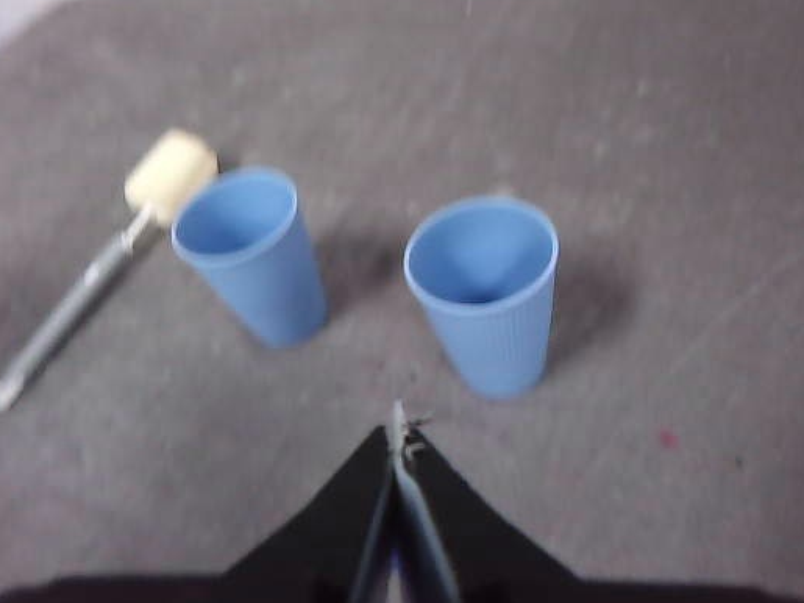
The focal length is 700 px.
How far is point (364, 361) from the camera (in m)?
0.481
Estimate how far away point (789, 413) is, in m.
0.393
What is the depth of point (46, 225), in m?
0.661
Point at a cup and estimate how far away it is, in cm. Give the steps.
Pixel: (481, 256)
Edge pixels: (481, 197), (481, 394)
Size in the image = 394 - 197 = 197 px
Physical size ~ 12.1 cm
Distance from the camera = focal length * physical size / size in the image = 700 * 12.1 / 197 = 43.0 cm
